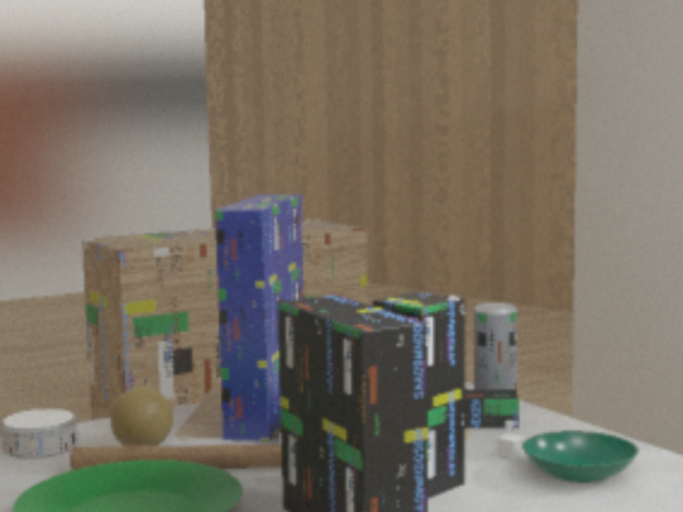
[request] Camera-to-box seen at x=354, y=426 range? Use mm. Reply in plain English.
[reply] About 974 millimetres.
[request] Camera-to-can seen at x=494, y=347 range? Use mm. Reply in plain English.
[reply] About 1406 millimetres.
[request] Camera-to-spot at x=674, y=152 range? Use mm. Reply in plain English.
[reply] About 1635 millimetres.
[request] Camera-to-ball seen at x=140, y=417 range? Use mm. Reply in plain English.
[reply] About 1279 millimetres.
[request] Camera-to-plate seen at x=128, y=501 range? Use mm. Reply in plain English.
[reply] About 1140 millimetres.
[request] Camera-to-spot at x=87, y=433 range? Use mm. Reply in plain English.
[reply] About 1383 millimetres.
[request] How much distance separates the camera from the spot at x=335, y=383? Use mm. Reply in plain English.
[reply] Somewhere near 999 millimetres.
